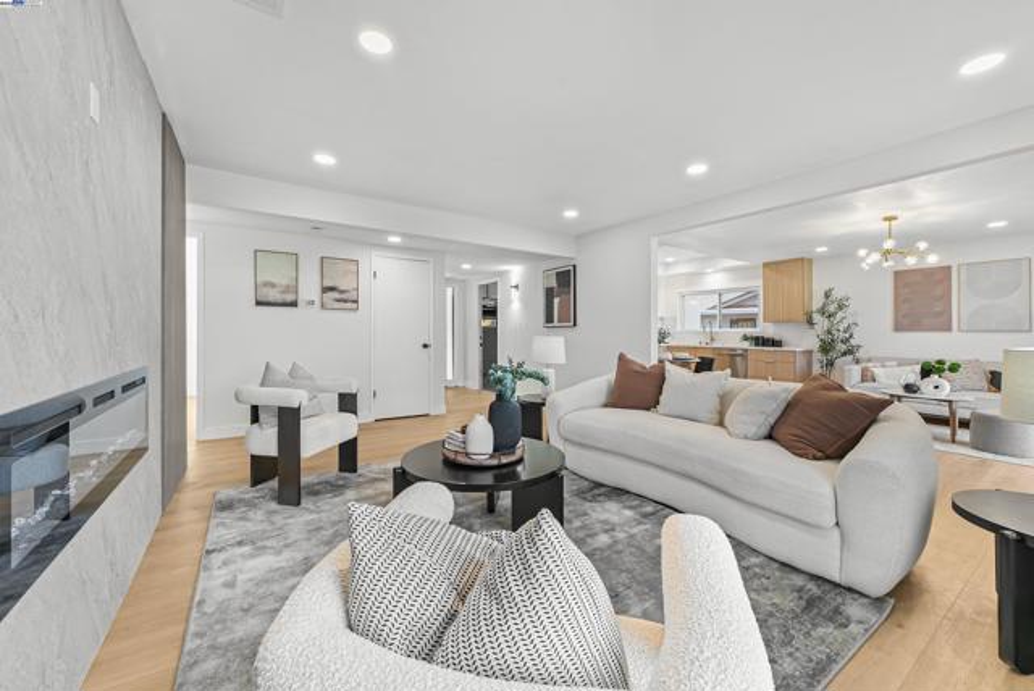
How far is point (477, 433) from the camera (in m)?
2.112
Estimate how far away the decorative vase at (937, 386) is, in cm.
455.5
